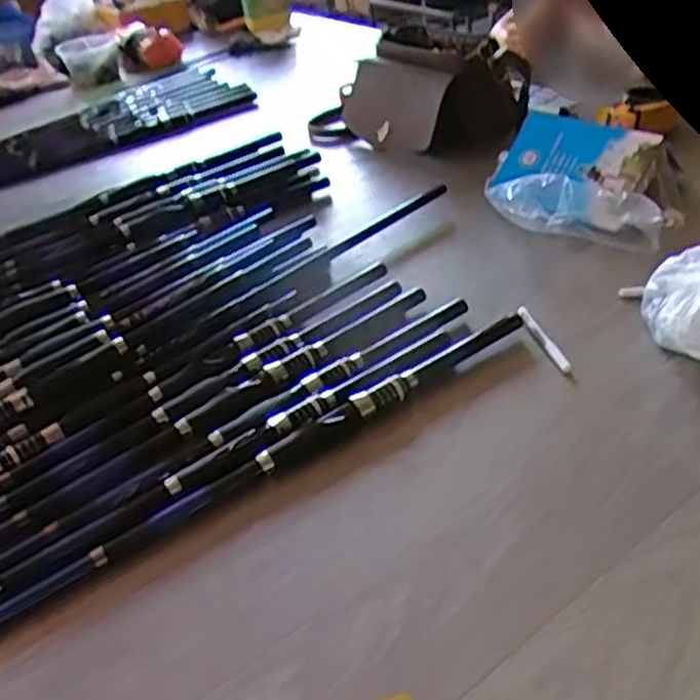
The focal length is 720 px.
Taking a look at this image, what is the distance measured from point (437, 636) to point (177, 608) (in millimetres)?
211

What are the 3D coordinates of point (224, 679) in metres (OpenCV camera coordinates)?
(-0.093, 0.243, 0.532)

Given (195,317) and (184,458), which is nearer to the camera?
(184,458)

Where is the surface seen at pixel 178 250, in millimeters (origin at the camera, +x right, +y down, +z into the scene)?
(-235, -135, 988)

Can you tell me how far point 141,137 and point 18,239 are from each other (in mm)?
514

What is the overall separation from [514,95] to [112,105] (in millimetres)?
886

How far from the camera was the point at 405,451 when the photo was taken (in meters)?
0.709

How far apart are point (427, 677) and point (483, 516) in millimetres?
154

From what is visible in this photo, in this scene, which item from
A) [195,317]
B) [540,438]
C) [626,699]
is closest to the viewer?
[626,699]

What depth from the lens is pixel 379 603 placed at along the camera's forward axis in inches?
22.75

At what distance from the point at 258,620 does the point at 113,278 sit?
546mm

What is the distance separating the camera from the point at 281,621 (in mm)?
572

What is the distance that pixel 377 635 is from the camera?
55.3 cm

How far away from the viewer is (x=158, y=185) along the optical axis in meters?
1.142

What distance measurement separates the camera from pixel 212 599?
0.590 m

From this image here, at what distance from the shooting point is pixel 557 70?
164.6 centimetres

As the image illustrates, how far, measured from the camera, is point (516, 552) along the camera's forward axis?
59.7 cm

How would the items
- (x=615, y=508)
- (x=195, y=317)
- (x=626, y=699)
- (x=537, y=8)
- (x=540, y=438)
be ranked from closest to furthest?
(x=626, y=699) < (x=615, y=508) < (x=540, y=438) < (x=195, y=317) < (x=537, y=8)

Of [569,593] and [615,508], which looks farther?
[615,508]

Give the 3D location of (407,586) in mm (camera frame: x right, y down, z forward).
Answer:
(47, 192, 587)

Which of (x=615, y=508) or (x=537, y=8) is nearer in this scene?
(x=615, y=508)

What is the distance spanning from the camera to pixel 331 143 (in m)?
1.385

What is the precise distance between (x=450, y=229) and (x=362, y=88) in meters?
0.455
